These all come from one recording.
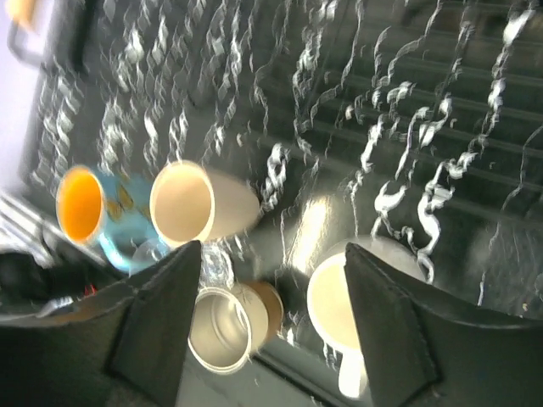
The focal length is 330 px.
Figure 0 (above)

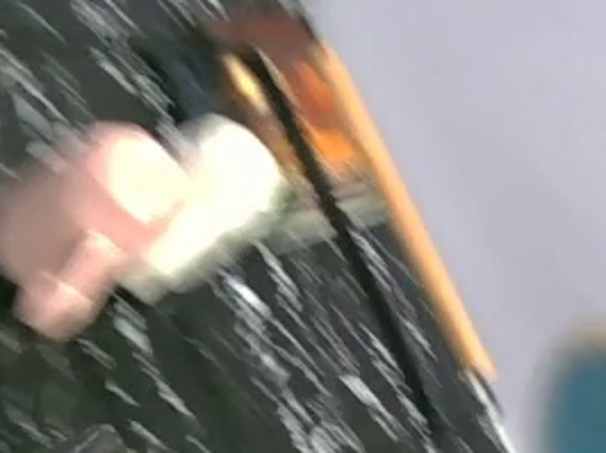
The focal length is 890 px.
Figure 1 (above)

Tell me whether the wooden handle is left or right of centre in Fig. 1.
right

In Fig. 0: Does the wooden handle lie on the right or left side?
left

